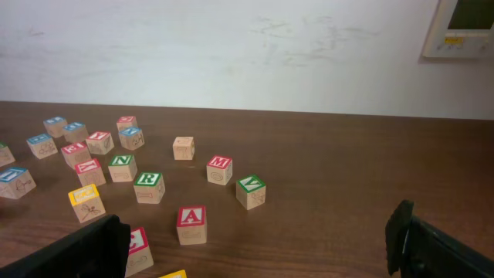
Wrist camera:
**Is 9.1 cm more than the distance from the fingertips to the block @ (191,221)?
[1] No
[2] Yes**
[1] No

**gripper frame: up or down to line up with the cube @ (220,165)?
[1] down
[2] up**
[1] down

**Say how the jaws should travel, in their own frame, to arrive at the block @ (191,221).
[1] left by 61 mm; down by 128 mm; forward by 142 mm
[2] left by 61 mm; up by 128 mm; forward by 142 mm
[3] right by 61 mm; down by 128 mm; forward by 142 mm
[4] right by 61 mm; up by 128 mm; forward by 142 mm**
[1] left by 61 mm; down by 128 mm; forward by 142 mm

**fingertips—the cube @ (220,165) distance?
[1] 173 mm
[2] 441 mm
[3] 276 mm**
[3] 276 mm

